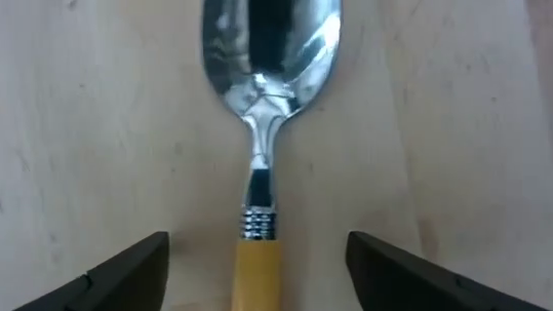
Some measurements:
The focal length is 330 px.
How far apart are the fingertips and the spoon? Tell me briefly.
Distance is 6.5 cm.
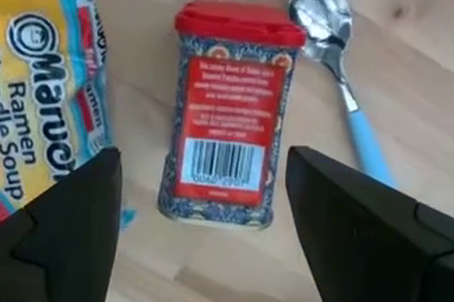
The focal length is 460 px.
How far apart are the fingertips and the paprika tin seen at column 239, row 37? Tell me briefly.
Distance is 6.3 cm.
